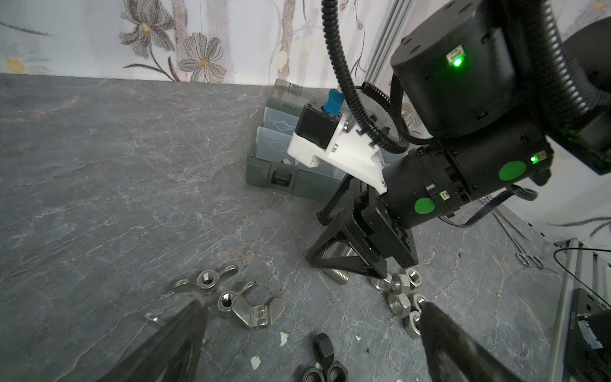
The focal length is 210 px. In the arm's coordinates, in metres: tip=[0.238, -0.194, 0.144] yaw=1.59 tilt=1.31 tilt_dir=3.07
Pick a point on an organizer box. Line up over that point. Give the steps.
Organizer box: at (280, 176)
Where the gripper would land: (262, 370)
Gap right in the picture ≈ -0.012 m (measured parallel to the ground, though from here the point appears right of the landing spot)
Gap up in the picture ≈ 0.193 m
Picture right, in the arm's axes = (cos(yaw), sin(yaw)) = (cos(1.59), sin(1.59)) = (-0.019, 1.000)
Picture up, in the arm's axes = (-sin(yaw), cos(yaw)) = (-1.000, -0.019)
Move = gap right × picture right + gap up × picture up = -0.012 × (-0.019, 1.000) + 0.193 × (-1.000, -0.019) = (-0.193, -0.016) m
New position = tip + move = (0.238, -0.194) + (-0.193, -0.016) = (0.045, -0.210) m
Distance to move = √((-0.193)² + (-0.016)²) = 0.194 m
Lined up to begin with (within 0.02 m)? 0.194 ≥ 0.02, so no
